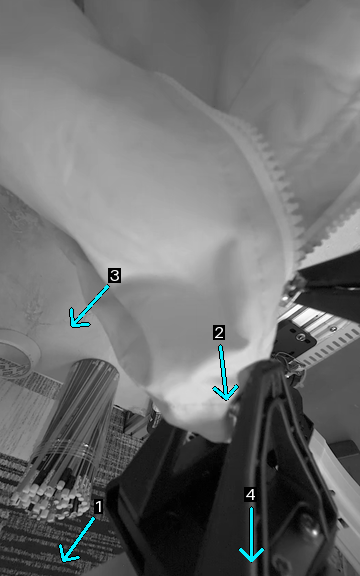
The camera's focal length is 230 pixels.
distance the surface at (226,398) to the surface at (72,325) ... 323mm
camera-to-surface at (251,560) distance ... 69mm
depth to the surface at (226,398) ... 88mm
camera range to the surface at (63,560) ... 322mm
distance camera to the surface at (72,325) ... 358mm
